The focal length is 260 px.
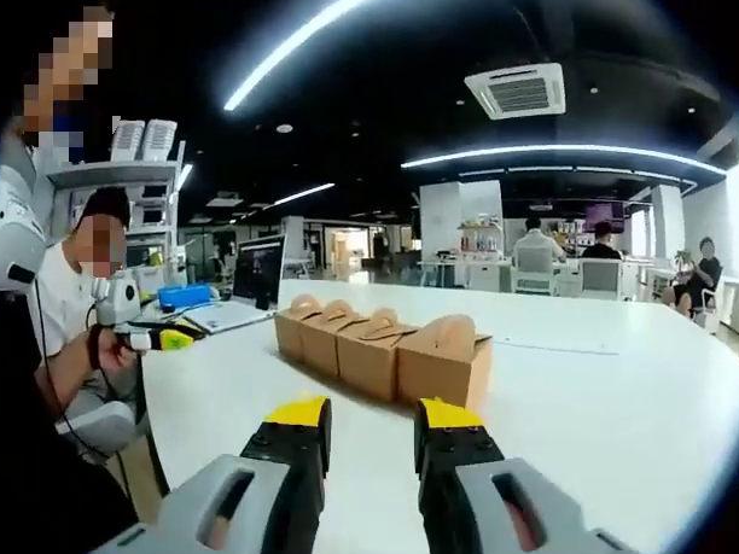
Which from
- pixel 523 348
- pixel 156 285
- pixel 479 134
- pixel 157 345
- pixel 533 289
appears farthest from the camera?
pixel 479 134

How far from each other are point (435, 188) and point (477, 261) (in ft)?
8.140

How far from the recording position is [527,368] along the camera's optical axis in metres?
0.353

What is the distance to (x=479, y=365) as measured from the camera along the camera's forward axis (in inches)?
10.31

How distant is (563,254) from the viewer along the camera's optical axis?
7.159 ft

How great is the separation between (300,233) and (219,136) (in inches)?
101.83

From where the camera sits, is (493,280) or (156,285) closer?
(156,285)

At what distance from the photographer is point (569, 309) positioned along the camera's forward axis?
65.8 cm

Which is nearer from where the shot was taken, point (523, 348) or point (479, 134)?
point (523, 348)

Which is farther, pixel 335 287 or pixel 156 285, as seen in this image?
pixel 156 285

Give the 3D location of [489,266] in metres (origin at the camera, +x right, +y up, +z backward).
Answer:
(1.519, 0.142, -2.975)

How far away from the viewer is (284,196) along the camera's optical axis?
5058mm

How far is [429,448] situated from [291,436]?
4.6 centimetres

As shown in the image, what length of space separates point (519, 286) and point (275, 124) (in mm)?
3555

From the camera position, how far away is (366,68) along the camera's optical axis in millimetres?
1772

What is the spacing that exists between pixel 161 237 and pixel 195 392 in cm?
246.6

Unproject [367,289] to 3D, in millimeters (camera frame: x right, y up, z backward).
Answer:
(-9, -59, -1255)

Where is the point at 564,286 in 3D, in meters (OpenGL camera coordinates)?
(2.067, -0.093, -2.125)

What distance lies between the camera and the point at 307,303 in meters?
0.501

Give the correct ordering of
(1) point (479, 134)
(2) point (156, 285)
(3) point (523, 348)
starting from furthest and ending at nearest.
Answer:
(1) point (479, 134)
(2) point (156, 285)
(3) point (523, 348)

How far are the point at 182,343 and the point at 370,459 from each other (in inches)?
10.77

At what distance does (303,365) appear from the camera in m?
0.431

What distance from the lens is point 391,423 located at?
266mm
